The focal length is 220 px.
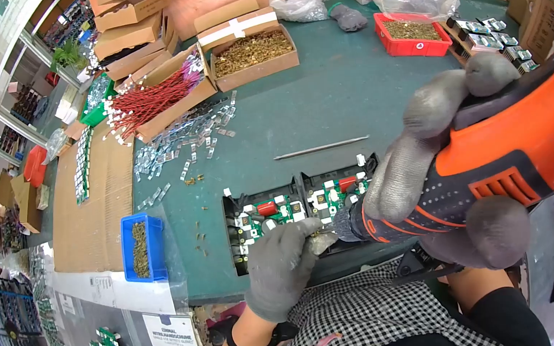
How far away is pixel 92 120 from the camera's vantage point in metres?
0.609

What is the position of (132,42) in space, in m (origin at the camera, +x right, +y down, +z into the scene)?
(-0.428, -0.372, 0.464)

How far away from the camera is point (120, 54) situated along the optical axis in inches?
19.35

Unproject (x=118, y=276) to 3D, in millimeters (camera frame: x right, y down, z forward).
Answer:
(-413, 275, 427)

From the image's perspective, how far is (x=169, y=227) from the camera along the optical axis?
0.435 metres

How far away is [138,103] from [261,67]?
30.6cm

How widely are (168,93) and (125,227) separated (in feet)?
1.066

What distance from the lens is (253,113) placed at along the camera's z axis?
478 mm

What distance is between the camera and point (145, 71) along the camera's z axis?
1.912 ft

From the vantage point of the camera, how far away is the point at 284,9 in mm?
489

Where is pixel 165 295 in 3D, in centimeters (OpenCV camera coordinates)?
(-24.5, 27.1, 38.9)

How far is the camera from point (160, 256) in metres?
0.411

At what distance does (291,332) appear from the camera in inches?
11.17

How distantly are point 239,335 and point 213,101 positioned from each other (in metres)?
0.497

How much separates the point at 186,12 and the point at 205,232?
29.55 inches

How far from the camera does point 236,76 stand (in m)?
0.485
